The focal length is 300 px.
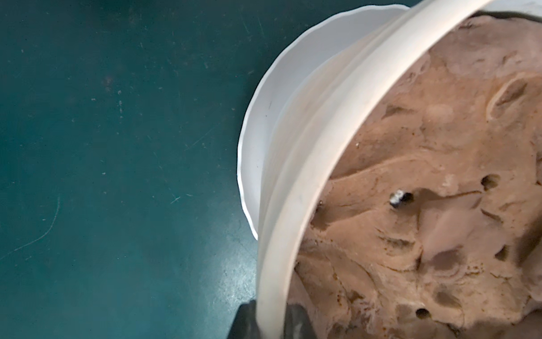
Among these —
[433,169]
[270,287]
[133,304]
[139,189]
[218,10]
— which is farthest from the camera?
[133,304]

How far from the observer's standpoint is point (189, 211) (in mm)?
251

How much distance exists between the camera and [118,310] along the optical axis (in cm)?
26.8

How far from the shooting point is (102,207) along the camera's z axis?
24.8 centimetres

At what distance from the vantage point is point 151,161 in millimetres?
241

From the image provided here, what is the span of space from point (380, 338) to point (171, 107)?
7.77 inches

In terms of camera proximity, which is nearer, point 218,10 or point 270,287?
point 270,287

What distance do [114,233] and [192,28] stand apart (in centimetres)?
16.7

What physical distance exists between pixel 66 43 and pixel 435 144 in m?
0.253

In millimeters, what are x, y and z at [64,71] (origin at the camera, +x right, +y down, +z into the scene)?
(-156, -69, 224)

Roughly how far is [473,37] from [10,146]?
0.306 m

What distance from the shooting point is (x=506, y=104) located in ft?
0.389

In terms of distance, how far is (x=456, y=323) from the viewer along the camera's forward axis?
145 millimetres

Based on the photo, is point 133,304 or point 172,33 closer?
point 172,33

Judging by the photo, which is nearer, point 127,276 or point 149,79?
point 149,79

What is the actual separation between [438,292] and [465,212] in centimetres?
3.7

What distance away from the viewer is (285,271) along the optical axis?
0.071 metres

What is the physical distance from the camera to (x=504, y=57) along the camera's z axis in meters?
0.109

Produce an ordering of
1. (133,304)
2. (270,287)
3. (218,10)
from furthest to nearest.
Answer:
1. (133,304)
2. (218,10)
3. (270,287)

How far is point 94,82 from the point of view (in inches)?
8.94

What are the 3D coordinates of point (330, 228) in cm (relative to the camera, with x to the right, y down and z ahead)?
(2.5, 2.3, 12.7)

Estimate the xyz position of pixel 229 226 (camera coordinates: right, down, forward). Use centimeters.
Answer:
(-3.5, 4.4, 25.5)

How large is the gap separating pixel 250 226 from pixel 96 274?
0.464 feet
